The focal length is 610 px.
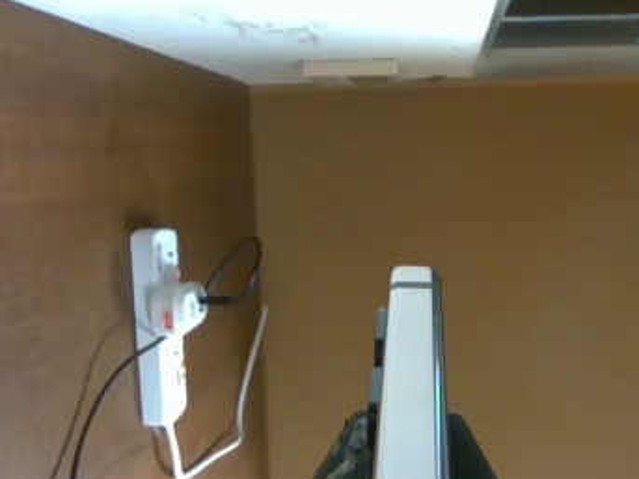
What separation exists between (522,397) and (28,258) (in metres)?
0.753

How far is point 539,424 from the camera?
952 mm

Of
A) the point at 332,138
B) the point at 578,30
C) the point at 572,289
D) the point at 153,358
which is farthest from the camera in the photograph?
the point at 332,138

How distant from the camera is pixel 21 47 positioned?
0.496 metres

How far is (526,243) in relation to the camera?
0.930 meters

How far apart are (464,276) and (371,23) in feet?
1.732

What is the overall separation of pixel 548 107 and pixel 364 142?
299mm

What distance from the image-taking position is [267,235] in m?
1.042

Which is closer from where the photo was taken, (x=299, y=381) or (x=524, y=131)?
(x=524, y=131)

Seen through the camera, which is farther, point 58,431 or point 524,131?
point 524,131

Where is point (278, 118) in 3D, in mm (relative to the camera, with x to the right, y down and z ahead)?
(-63, -199, 1016)

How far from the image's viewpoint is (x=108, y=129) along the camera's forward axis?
610 mm

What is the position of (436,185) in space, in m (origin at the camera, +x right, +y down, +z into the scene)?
(0.190, -0.087, 0.958)

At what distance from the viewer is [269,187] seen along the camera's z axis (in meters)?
1.032

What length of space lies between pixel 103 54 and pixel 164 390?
339 millimetres

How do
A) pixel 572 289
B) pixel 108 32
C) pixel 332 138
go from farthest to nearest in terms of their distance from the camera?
1. pixel 332 138
2. pixel 572 289
3. pixel 108 32

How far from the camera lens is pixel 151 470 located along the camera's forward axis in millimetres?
687

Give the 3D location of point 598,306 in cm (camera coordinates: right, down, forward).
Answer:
(44.6, 10.8, 91.1)

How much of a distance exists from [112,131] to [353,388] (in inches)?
23.72

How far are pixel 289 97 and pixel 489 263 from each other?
0.422 m

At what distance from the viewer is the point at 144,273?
646 mm

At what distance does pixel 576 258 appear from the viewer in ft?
2.994

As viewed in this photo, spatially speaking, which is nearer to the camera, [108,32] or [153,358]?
[108,32]
